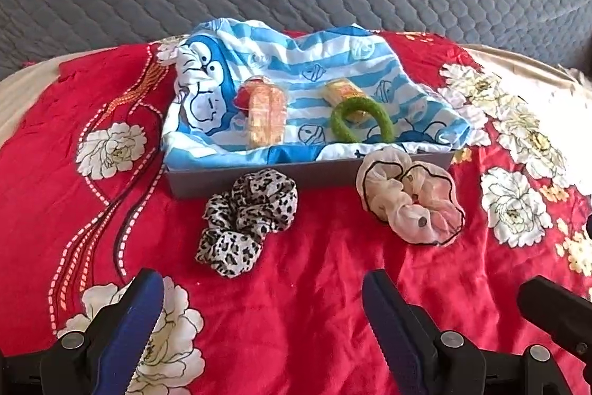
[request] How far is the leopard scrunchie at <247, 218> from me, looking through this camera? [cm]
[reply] 26.5 centimetres or so.
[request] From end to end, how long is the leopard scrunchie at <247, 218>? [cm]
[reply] close to 9.8 centimetres
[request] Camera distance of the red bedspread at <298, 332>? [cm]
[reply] Approximately 22.8 centimetres.
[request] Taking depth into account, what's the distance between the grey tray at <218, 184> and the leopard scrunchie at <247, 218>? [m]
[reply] Roughly 0.056 metres in a straight line.
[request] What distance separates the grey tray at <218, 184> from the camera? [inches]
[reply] Depth: 12.0 inches.
